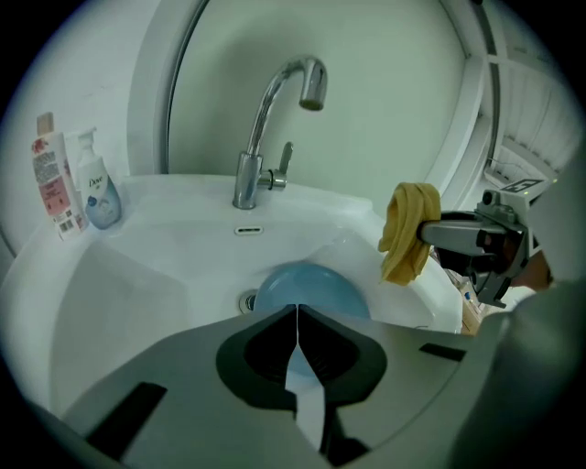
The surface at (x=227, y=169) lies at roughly 37.4 centimetres from the camera.
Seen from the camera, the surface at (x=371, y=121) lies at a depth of 42.5 centimetres.
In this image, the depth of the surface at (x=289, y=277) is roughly 31.8 centimetres.
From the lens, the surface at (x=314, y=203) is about 39.1 centimetres away.
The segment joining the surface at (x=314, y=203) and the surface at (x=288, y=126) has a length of 25.7 centimetres.
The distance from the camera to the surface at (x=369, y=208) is 52.0 centimetres.
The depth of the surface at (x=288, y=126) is 36.3 centimetres.
